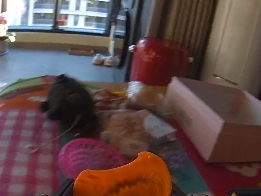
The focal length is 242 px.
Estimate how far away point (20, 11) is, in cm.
252.9
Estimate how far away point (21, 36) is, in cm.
255.1
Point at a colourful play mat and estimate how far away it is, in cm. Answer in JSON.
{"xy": [4, 145], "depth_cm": 30.9}
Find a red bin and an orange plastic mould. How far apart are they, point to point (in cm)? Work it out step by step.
Red bin: pixel (158, 62), depth ≈ 102.6 cm
Orange plastic mould: pixel (122, 193), depth ≈ 12.1 cm
Offset in the image plane ≈ 36.1 cm
Depth offset = 102.6 − 12.1 = 90.5 cm
Total distance = √(offset in the image plane² + depth offset²) = √(36.1² + 90.5²) = 97.4 cm
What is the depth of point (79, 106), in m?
0.34
